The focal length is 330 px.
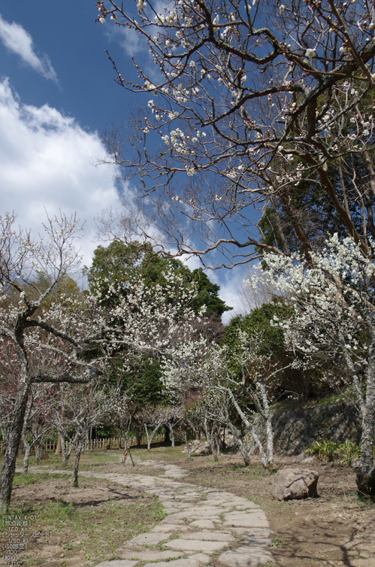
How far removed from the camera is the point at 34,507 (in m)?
4.70

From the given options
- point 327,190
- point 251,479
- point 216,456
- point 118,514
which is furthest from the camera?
point 216,456

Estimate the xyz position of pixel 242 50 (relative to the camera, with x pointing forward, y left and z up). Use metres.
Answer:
(3.49, -0.59, 2.48)

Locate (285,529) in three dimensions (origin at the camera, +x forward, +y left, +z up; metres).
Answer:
(3.67, -1.10, -2.77)

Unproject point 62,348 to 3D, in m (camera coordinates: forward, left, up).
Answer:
(10.87, 4.15, -2.16)

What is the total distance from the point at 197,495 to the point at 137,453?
10426 millimetres

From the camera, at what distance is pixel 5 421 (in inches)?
342

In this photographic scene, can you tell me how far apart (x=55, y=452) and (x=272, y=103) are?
58.6ft

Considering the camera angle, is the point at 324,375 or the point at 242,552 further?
the point at 324,375

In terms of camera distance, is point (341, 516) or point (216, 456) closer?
point (341, 516)

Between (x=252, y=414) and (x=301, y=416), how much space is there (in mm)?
2763

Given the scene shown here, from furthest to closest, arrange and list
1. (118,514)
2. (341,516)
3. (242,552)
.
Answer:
(118,514) > (341,516) > (242,552)

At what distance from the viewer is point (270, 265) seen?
6.45 m

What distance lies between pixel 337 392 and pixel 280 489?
19.4 ft

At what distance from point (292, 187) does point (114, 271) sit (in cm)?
864

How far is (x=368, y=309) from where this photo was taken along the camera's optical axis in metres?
4.52

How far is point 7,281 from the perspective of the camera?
541 cm

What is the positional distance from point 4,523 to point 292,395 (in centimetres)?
994

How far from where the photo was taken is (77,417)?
722 cm

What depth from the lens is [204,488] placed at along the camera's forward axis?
6.68m

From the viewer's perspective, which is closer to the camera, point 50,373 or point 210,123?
point 210,123

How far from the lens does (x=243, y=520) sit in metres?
4.11

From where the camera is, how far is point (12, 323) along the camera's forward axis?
9000 mm
